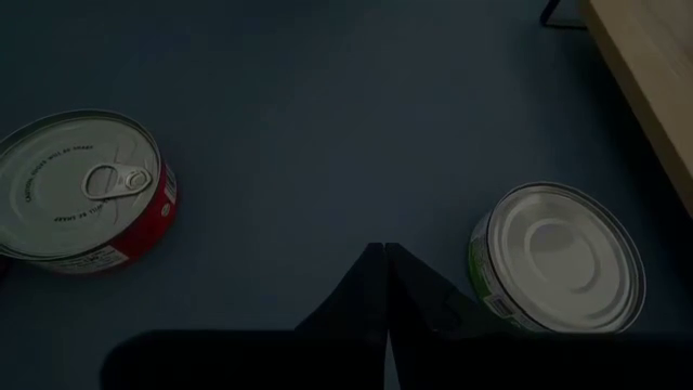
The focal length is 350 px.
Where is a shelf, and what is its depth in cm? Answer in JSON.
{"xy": [650, 65], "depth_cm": 24.4}
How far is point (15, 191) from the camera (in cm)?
17.0
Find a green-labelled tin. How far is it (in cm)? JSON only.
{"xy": [558, 255], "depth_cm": 18.5}
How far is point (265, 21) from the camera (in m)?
0.291
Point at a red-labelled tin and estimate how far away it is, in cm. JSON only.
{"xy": [80, 190], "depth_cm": 17.4}
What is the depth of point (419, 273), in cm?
8.1
